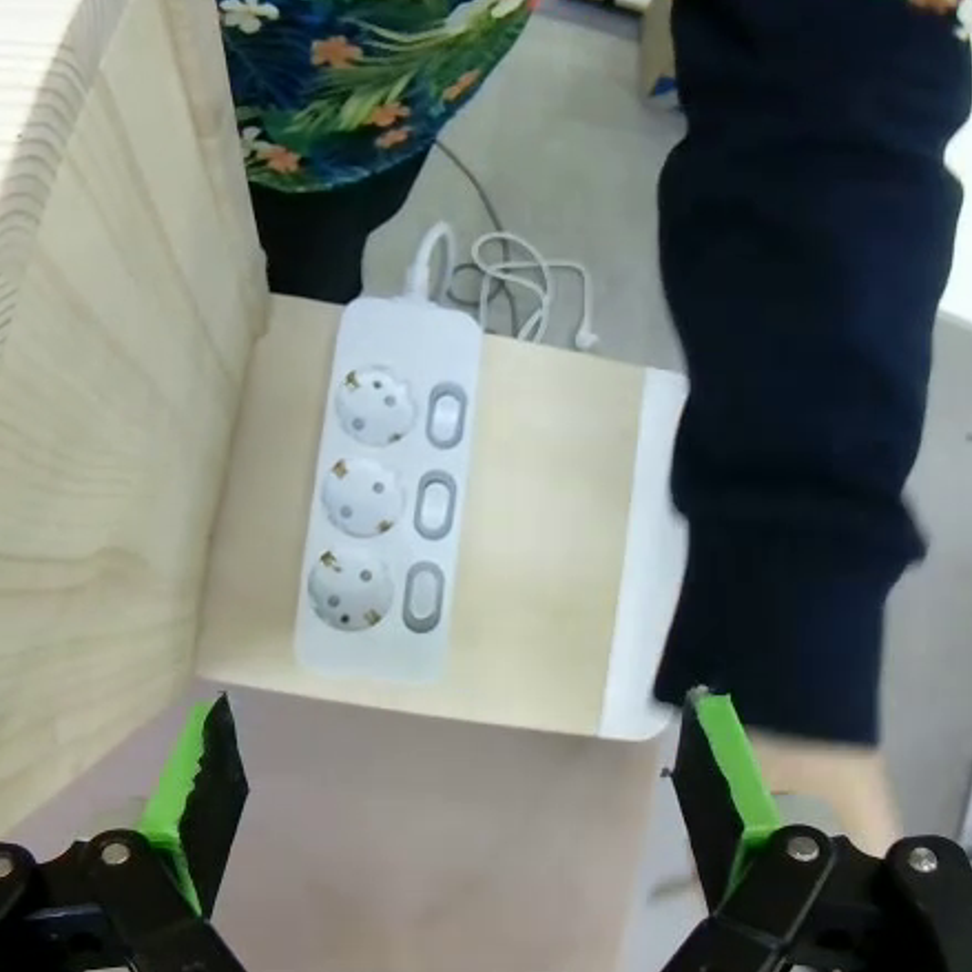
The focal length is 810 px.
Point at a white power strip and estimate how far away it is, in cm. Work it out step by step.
Location: (395, 437)
Endpoints: (366, 675), (411, 302)
Span in pixels = sqrt((411 - 366)^2 + (675 - 302)^2) = 376 px
True span ≈ 17.4 cm
Depth = focal length * true span / span in pixels = 810 * 17.4 / 376 = 37.5 cm
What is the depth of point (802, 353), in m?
0.23
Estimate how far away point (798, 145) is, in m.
0.23
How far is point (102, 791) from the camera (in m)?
0.41
